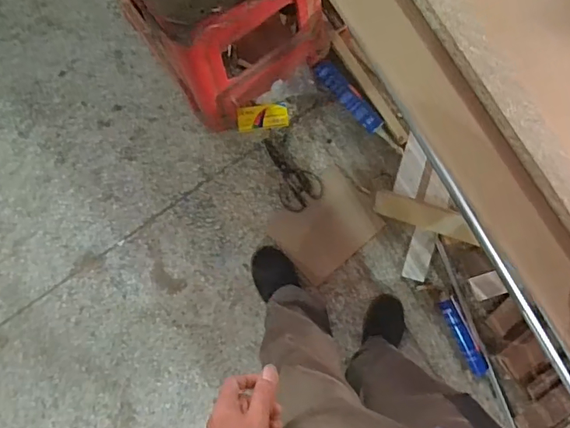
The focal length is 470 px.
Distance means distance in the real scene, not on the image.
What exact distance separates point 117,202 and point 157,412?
559 mm

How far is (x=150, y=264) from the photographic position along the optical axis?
123.8 cm

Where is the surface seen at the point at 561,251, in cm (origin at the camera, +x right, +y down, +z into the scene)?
(19.5, 2.7, 32.5)

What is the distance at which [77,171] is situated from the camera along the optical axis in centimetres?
123.3

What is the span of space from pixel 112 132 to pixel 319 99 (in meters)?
0.537

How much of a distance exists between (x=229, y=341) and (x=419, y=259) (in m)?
0.543

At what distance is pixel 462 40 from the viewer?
11.95 inches

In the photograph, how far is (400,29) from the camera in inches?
12.52

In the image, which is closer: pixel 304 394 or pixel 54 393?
pixel 304 394

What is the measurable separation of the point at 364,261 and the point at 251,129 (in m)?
0.452

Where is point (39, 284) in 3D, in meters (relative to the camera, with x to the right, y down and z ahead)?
(-0.626, 0.180, 1.247)

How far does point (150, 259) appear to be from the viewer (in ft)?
4.058

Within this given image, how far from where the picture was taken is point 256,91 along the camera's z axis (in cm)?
110.4

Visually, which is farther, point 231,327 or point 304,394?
point 231,327

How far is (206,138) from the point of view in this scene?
1250 mm

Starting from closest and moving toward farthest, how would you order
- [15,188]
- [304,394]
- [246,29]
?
[304,394]
[246,29]
[15,188]

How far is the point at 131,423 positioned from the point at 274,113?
89.0 centimetres

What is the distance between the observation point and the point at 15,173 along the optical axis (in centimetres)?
123.0

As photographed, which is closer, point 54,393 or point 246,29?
point 246,29

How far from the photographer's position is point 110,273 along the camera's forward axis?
4.074ft

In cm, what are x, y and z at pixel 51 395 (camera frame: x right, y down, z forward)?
(-59.6, 46.5, 124.9)

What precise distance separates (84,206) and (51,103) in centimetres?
27.2

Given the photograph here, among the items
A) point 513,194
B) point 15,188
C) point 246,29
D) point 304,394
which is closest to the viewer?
point 513,194
